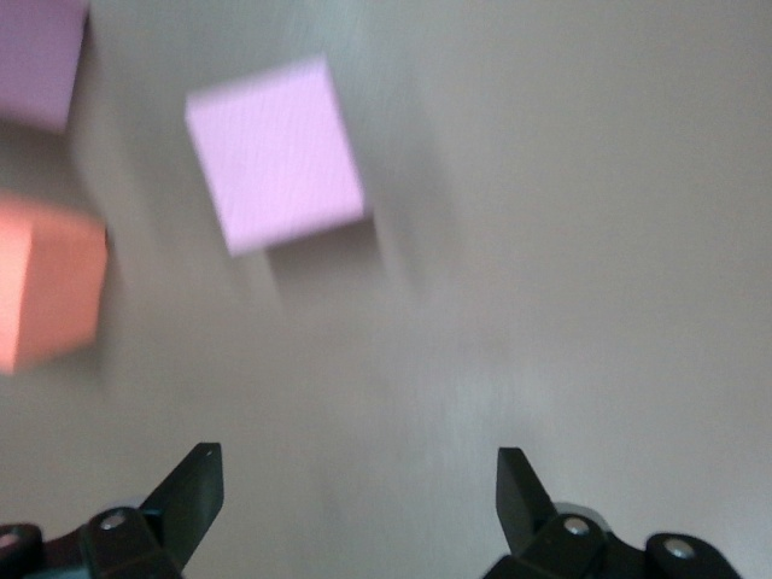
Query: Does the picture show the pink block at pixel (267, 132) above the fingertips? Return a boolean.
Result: True.
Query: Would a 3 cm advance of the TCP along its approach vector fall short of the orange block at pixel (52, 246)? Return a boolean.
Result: True
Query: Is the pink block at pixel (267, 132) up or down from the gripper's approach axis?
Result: In the gripper frame, the vertical direction toward the pink block at pixel (267, 132) is up.
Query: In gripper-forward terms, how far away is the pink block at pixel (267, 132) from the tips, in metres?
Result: About 0.035 m along the axis.
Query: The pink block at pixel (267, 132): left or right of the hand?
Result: Left!
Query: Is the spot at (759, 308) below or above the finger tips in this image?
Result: In the image, the spot at (759, 308) is above the finger tips.
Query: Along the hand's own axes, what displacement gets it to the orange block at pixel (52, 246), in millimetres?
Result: Measured from the fingertips in the gripper's frame, the orange block at pixel (52, 246) lies 144 mm left, 80 mm up and 55 mm forward.
